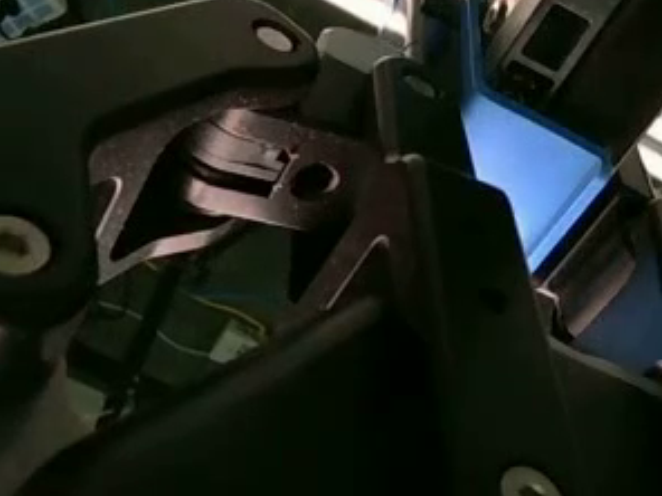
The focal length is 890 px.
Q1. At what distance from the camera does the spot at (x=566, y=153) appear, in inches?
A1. 5.1 in

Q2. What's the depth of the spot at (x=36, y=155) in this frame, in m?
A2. 0.081 m

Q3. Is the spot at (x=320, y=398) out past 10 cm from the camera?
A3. no

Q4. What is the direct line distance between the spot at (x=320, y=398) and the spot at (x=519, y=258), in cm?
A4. 2.8 cm

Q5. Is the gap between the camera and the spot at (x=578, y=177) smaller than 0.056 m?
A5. no

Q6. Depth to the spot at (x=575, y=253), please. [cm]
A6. 13.4 cm

